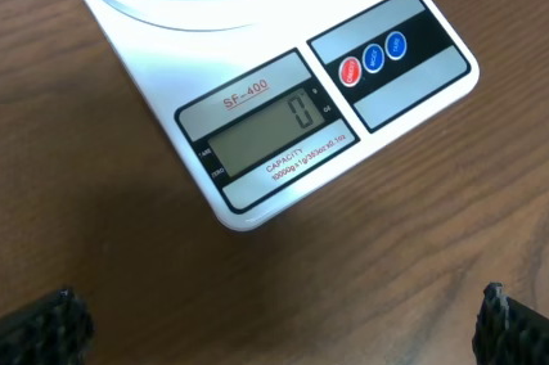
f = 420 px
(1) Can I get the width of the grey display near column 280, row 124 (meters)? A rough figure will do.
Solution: 0.02 meters
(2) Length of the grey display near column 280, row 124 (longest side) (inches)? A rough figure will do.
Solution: 2 inches
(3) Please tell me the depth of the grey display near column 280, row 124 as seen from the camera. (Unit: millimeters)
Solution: 191 millimeters
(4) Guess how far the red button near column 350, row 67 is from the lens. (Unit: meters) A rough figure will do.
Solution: 0.20 meters
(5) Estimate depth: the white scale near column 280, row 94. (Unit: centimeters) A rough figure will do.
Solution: 19 centimeters
